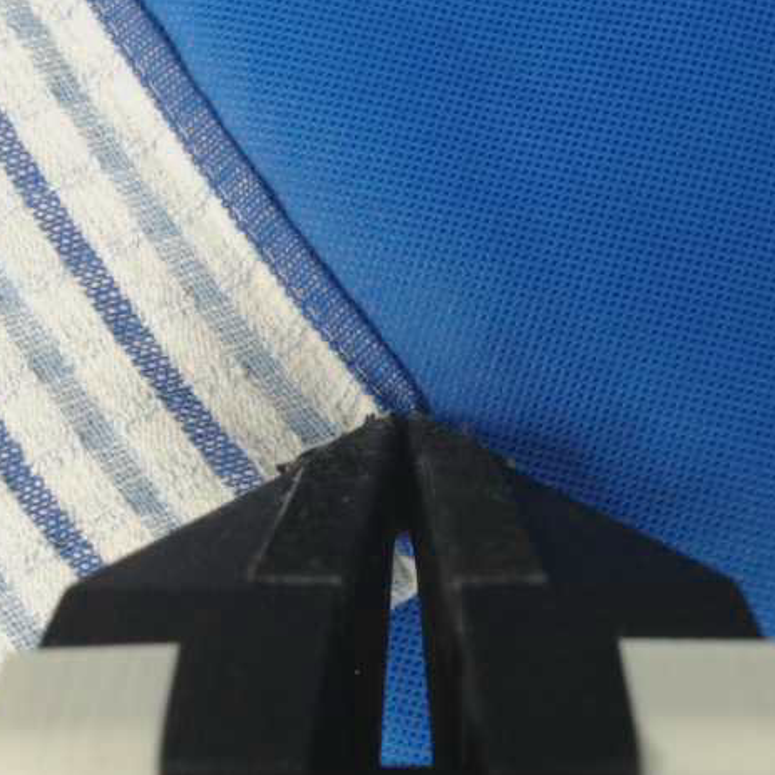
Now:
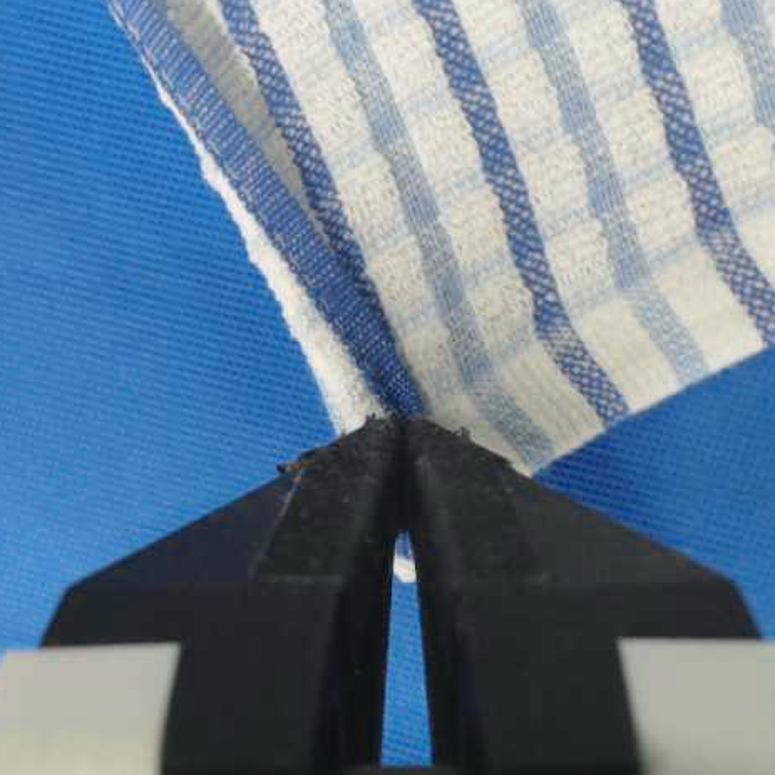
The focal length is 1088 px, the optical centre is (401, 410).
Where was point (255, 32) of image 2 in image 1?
out of view
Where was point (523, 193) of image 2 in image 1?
out of view
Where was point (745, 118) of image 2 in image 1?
out of view
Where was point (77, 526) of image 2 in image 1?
out of view
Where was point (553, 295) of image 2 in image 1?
out of view
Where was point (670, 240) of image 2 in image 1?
out of view
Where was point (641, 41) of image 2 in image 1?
out of view
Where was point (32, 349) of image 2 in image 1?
out of view
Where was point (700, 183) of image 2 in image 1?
out of view
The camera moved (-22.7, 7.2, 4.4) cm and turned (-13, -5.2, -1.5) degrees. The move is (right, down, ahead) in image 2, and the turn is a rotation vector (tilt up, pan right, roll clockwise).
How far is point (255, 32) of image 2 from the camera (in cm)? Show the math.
Same point in image 1: out of view, so can't triangulate
Depth by eye ≈ 16.5 cm
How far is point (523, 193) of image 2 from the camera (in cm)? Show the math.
Same point in image 1: out of view, so can't triangulate
Depth by eye ≈ 16.7 cm
